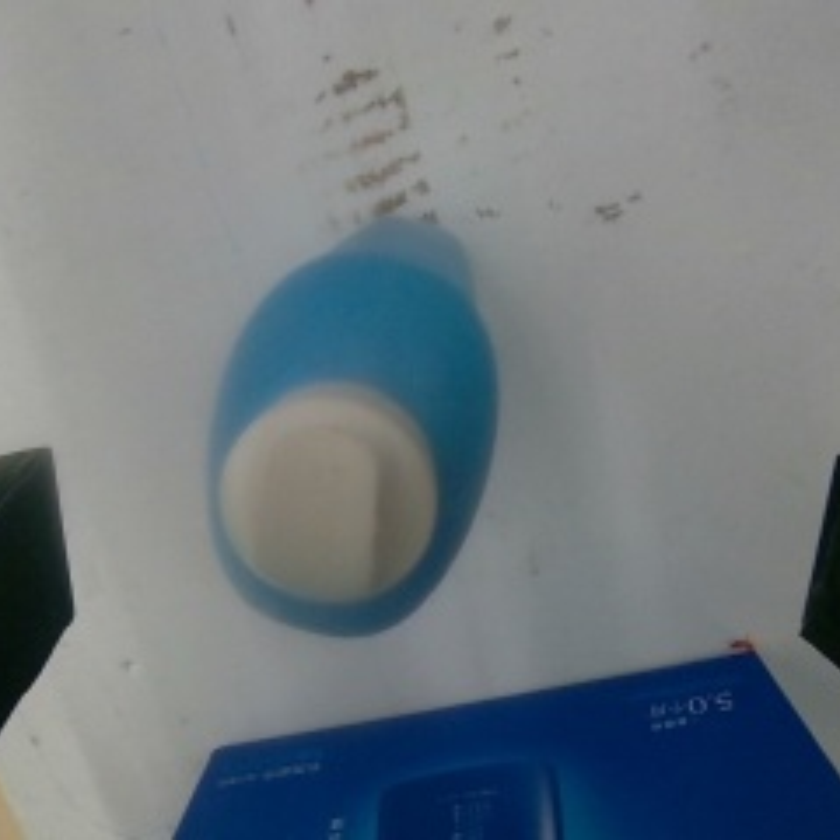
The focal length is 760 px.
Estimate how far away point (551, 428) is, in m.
0.30
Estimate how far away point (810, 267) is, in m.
0.27
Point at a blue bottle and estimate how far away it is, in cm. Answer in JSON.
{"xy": [355, 421], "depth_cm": 10.7}
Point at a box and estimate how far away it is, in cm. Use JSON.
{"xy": [673, 754], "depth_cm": 27.3}
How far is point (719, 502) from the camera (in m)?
0.30
